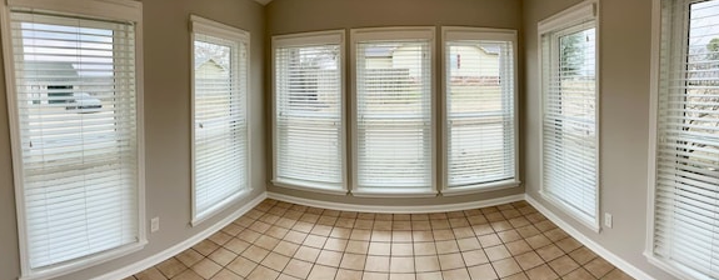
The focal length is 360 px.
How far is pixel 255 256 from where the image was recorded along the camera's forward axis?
2.84 m

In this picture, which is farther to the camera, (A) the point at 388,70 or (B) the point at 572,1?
(A) the point at 388,70

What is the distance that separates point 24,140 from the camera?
6.86 feet

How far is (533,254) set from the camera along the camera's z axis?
9.09 feet

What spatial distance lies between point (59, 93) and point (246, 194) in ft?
6.25

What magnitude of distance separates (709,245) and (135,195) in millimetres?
3576

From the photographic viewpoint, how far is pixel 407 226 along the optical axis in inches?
135

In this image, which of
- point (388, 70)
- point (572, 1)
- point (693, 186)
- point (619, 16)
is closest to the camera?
point (693, 186)

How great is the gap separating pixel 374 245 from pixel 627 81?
7.16 feet

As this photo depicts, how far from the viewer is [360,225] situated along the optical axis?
3.48m

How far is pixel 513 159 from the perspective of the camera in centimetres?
389

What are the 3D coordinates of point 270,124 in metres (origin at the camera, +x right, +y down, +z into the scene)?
(-0.99, -0.17, 4.07)

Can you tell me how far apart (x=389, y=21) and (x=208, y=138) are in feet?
6.66

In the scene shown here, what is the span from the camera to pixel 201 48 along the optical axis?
308cm

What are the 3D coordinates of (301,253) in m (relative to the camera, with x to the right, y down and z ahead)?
(-0.46, 0.91, 2.90)

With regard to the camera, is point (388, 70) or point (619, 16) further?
point (388, 70)

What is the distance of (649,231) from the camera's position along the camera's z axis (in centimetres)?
227

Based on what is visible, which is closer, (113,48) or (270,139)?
(113,48)

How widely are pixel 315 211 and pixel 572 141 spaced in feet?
8.29

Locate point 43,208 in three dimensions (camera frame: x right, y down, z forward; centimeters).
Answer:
(-189, 41, 218)

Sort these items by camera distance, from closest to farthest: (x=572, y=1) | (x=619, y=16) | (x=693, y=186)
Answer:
(x=693, y=186) < (x=619, y=16) < (x=572, y=1)

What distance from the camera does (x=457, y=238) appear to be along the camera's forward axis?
3.14 meters

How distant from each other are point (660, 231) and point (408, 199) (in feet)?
6.75
